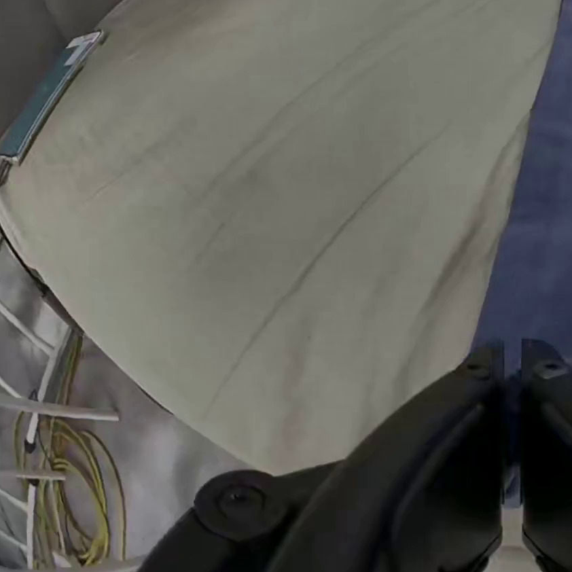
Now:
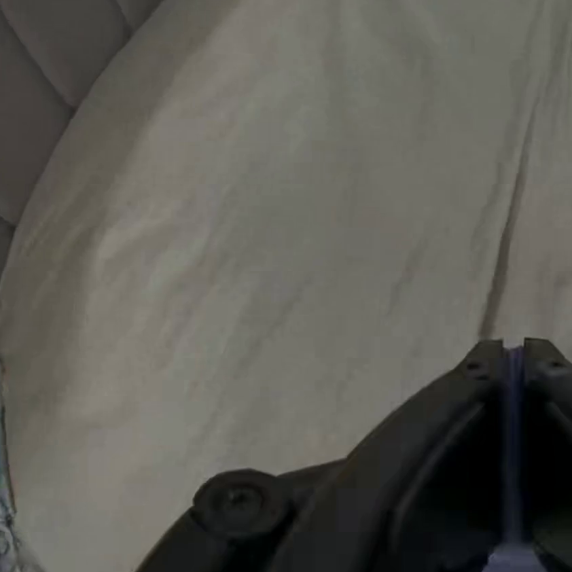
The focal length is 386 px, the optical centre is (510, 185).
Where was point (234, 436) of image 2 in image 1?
[400, 25]
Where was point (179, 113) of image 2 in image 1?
out of view
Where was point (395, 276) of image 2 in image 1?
out of view
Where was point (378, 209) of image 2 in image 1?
out of view
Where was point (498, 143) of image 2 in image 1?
out of view
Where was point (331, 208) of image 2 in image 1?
out of view
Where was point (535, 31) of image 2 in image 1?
out of view
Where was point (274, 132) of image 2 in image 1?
out of view
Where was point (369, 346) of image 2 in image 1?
out of view
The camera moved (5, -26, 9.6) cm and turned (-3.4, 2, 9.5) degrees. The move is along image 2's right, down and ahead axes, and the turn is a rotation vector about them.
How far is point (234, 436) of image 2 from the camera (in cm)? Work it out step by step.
Same point in image 1: (400, 25)
Lens distortion: too large to triangulate
Estimated depth: about 15.3 cm
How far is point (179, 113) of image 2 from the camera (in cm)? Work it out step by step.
Same point in image 1: out of view, so can't triangulate
Estimated depth: about 26.5 cm
